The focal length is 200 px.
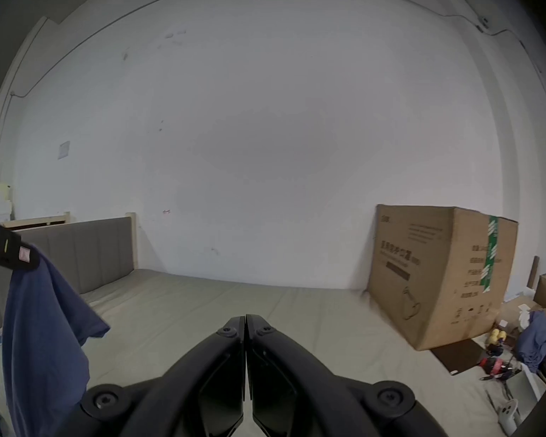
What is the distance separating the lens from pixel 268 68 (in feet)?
3.407

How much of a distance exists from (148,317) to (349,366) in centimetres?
73.6

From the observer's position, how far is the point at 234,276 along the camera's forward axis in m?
1.133

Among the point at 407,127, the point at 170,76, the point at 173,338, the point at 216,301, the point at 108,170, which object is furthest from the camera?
the point at 108,170

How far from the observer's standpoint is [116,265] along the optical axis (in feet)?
3.020

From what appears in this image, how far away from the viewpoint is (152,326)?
0.561 meters

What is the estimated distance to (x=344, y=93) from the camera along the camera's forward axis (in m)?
1.022

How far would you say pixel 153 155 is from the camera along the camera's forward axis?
1.116m

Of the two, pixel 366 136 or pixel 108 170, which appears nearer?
pixel 366 136

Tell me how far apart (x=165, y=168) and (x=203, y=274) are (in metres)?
0.713

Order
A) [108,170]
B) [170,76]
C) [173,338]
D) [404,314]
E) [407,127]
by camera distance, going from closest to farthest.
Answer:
[173,338], [404,314], [407,127], [170,76], [108,170]

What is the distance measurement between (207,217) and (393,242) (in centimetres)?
100.0

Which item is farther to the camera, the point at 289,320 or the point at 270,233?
the point at 270,233

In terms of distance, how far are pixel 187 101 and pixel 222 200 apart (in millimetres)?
713

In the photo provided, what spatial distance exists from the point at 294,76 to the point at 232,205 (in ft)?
2.887

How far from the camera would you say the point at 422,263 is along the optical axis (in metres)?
0.606

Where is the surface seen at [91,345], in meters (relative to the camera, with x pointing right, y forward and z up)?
(-0.558, 0.360, -0.396)

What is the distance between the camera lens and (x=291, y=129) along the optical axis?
106.2cm

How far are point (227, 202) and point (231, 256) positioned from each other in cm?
31.5

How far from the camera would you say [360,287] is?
43.41 inches

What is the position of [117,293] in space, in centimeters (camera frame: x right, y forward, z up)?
(-76.1, 73.9, -36.7)

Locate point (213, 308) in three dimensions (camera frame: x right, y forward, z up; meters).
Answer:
(-0.247, 0.773, -0.383)
